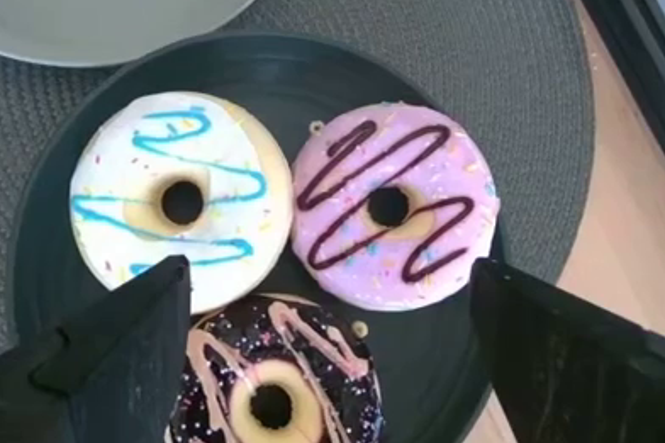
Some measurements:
**Measured against the chocolate donut near (272, 435), does the pink donut near (392, 151) sit left or right in the frame?
1: right
2: left**
1

**As the camera sees it, how much left or right, up or down, and forward or back does the white donut near (182, 138) need to travel to get to the chocolate donut near (272, 435)?
1: 3.3 cm right / 10.4 cm down / 0.9 cm back
2: 3.3 cm left / 10.4 cm up / 0.9 cm back
3: 3.3 cm right / 10.4 cm up / 0.9 cm back
4: 3.3 cm left / 10.4 cm down / 0.9 cm back**
1

**I'm trying to figure out the layout here. Is the white donut near (182, 138) on the left or the right of the dark plate near (299, 78) in the photo?
1: right
2: left**
2

**relative to the pink donut near (392, 151), is the chocolate donut near (272, 435) down or up in the photo
1: up
2: down**
2

